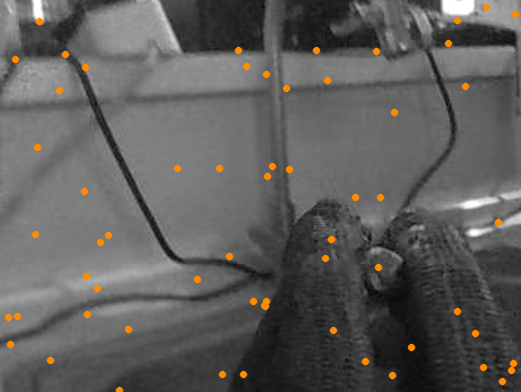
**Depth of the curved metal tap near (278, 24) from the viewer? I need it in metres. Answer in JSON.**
{"estimate_m": 0.531}

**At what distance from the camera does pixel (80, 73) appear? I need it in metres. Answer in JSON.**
{"estimate_m": 0.477}

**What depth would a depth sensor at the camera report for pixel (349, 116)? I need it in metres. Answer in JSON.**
{"estimate_m": 0.652}

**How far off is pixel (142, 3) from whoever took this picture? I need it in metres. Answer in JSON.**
{"estimate_m": 0.498}

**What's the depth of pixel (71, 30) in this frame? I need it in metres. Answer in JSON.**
{"estimate_m": 0.510}

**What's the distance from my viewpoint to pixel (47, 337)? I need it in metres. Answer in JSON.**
{"estimate_m": 0.523}

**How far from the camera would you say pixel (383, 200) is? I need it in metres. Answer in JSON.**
{"estimate_m": 0.696}

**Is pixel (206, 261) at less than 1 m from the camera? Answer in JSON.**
{"estimate": true}

